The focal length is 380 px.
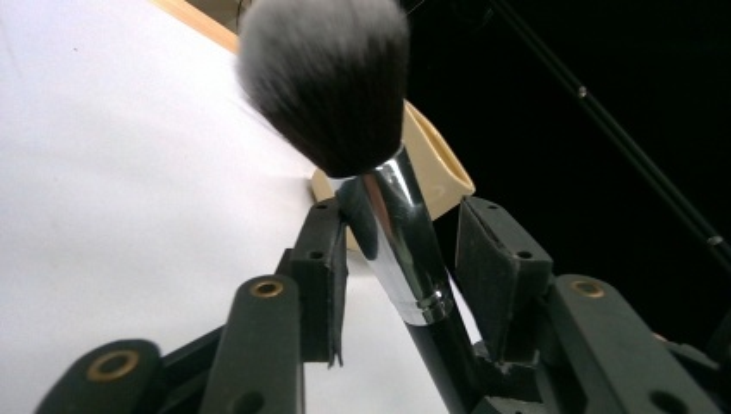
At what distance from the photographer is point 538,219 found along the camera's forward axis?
3.470 feet

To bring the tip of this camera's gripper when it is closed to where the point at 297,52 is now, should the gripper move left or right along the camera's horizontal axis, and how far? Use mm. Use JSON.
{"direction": "left", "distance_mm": 22}

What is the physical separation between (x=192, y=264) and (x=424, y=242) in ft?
0.45

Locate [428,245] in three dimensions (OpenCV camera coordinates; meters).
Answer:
(0.015, 0.009, 0.088)

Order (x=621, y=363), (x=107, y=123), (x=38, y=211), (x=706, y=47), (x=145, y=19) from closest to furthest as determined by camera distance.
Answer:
(x=621, y=363) → (x=38, y=211) → (x=107, y=123) → (x=145, y=19) → (x=706, y=47)

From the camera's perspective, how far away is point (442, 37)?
3.761 feet

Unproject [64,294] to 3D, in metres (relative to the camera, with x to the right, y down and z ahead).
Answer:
(-0.107, 0.031, 0.132)

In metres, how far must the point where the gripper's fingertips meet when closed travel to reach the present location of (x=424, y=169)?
0.16

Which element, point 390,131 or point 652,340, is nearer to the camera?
point 652,340

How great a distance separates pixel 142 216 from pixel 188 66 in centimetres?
15.9

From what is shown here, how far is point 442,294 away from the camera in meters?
0.09

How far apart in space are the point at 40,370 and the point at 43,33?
174 mm

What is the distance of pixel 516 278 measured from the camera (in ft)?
0.24

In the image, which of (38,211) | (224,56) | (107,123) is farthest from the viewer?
(224,56)

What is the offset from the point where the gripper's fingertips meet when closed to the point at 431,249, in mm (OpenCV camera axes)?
(6, 2, -25)

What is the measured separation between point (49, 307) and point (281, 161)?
0.20 meters

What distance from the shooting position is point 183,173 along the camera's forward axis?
0.21 m

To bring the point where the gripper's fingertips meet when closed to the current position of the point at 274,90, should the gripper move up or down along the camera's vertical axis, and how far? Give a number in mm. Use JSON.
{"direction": "up", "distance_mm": 29}

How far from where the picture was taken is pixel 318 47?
66mm

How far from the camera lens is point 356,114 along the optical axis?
7.3 centimetres

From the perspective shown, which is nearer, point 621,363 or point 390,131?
point 621,363

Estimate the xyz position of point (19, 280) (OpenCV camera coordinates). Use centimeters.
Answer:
(-11.6, 2.4, 12.4)

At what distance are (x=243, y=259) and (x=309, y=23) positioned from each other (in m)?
0.17

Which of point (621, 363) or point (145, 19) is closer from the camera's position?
point (621, 363)

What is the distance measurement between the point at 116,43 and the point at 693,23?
1.20 m

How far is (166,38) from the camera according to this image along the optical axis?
0.928 feet

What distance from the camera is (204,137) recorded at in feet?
0.82
